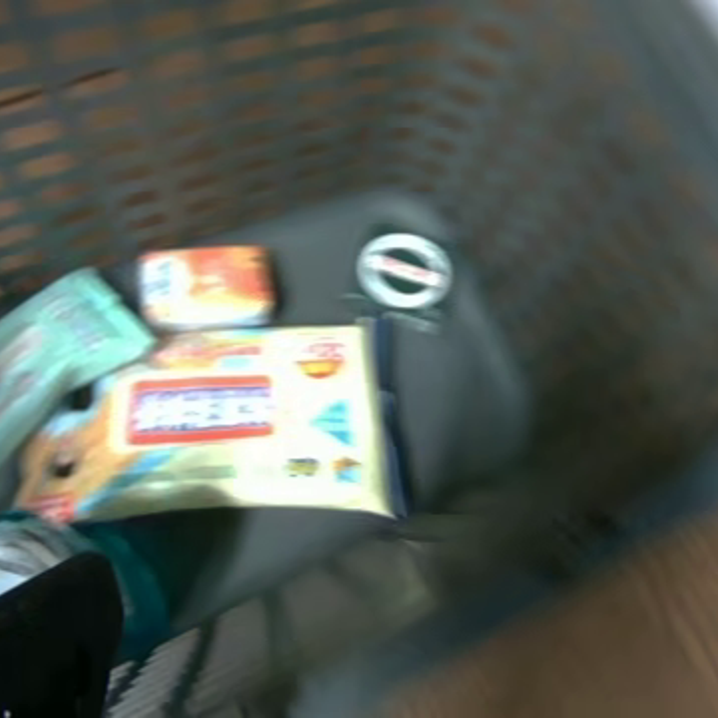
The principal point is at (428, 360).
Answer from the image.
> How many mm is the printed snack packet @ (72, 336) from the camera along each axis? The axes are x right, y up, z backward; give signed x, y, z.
-203, 14, -366
